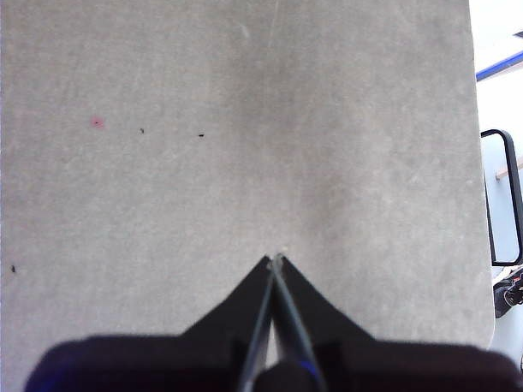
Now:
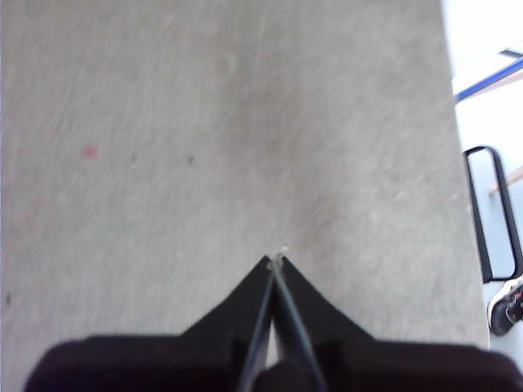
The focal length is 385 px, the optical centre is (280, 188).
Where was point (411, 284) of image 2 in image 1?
[420, 270]
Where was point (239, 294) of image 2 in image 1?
on the gripper
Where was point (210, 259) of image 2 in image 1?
[219, 237]
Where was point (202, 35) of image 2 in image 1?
[216, 3]
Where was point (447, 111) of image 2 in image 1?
[467, 93]
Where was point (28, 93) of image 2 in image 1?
[34, 58]
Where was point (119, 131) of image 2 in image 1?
[128, 101]
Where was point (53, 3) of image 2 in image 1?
out of view
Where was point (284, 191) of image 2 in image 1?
[296, 170]
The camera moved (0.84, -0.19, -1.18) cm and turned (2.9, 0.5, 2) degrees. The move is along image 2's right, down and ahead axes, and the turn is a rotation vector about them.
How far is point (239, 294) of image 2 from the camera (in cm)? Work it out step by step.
Match in image 1: it moves with the camera, so can't triangulate
Depth by eye ≈ 9.8 cm
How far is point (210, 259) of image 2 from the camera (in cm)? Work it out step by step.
Match in image 1: (219, 237)
Lens distortion: small
Corrected for the turn = (219, 237) rotated by (-2.9, -0.5, -2) degrees = (217, 259)
Disparity in x = 217 − 210 = 7 px, too small to triangulate
Depth by eye ≈ 37.0 cm
